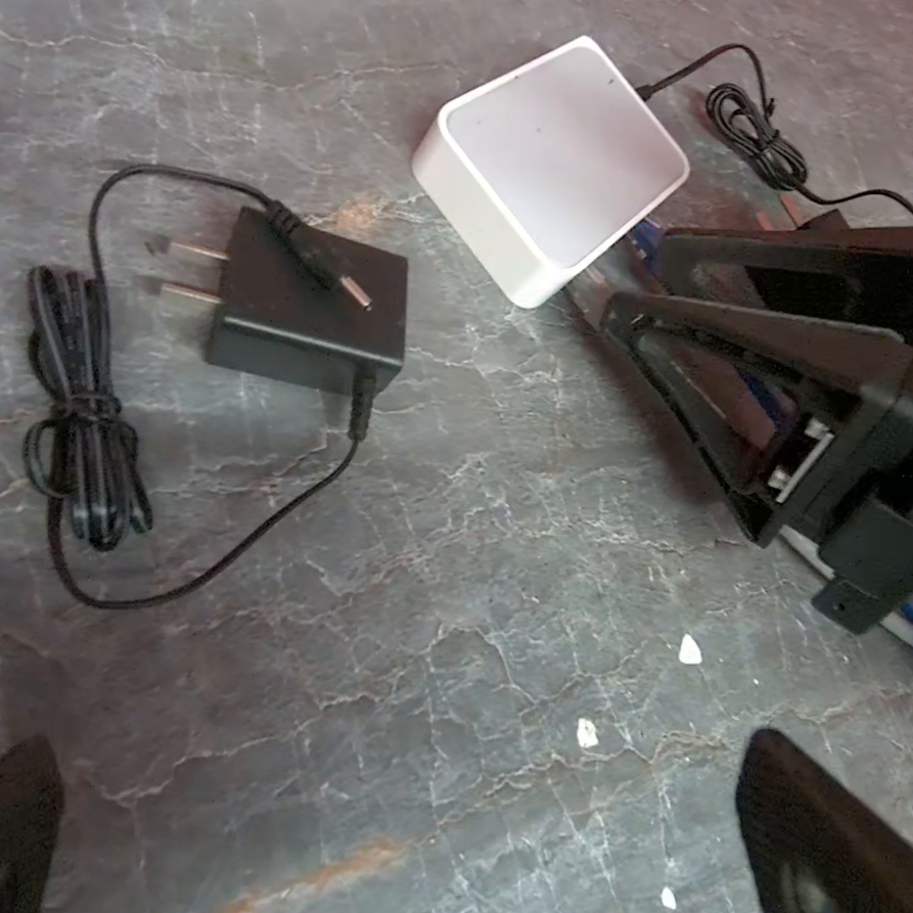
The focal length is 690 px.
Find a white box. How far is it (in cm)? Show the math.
Location: (545, 161)
Endpoints: (484, 84), (611, 243)
Apparent size = √((611 - 484)² + (243 - 84)²) = 203 px
Real size ≈ 6.9 cm
Depth = focal length · real size / apparent size = 690 · 6.9 / 203 = 23.5 cm
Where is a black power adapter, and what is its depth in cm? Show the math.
Location: (314, 292)
Endpoints: (41, 383), (374, 395)
Apparent size = √((374 - 41)² + (395 - 383)²) = 333 px
Real size ≈ 8.1 cm
Depth = focal length · real size / apparent size = 690 · 8.1 / 333 = 16.8 cm
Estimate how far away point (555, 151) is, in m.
0.250
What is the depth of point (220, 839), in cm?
15.0
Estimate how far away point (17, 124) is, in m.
0.191
